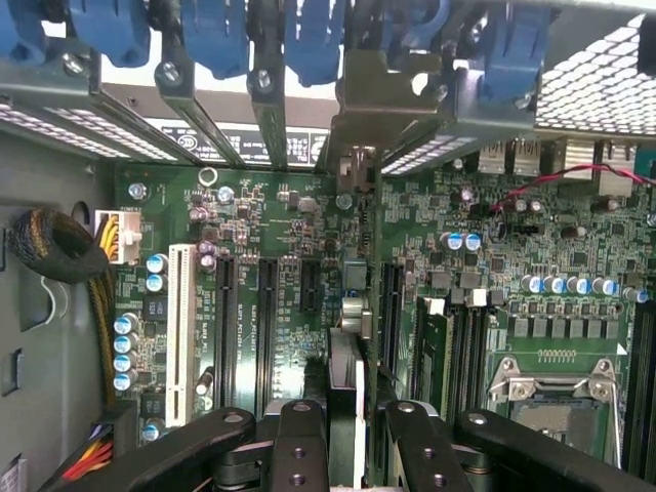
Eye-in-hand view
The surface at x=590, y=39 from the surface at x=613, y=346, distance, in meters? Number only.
0.190
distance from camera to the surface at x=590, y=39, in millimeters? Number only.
92
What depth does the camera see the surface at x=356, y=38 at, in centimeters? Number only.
8.7
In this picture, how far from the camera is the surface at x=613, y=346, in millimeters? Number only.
220
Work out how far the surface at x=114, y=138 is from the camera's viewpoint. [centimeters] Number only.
13.7
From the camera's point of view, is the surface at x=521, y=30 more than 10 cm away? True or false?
False
